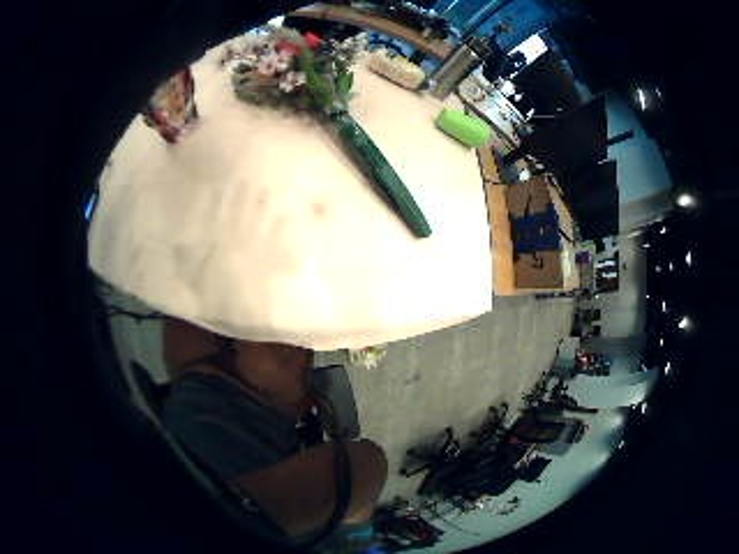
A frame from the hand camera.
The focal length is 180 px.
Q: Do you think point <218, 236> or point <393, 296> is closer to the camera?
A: Point <218, 236>
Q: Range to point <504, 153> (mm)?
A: 612 mm
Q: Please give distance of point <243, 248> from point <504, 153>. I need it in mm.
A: 961 mm
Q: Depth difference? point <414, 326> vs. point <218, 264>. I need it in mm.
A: 104 mm
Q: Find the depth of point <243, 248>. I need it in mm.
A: 197 mm
